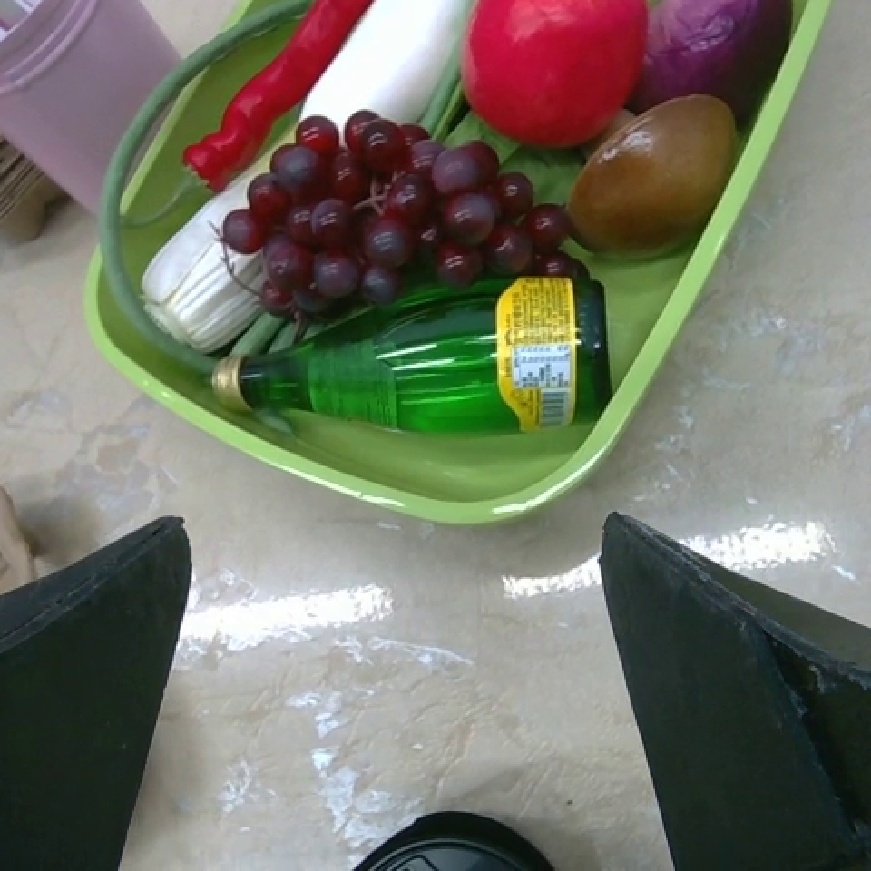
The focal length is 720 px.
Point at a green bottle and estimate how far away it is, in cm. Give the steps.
Location: (503, 354)
Endpoints: (406, 299), (414, 430)
Span in the image = sqrt((414 - 406)**2 + (430 - 299)**2) = 131 px
Real span ~ 5.7 cm
Distance = focal length * real span / span in the image = 720 * 5.7 / 131 = 31.3 cm
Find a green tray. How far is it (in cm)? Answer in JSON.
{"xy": [479, 479], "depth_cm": 33.7}
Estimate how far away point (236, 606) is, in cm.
36.5
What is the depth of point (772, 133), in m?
0.265
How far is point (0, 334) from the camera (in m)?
0.478
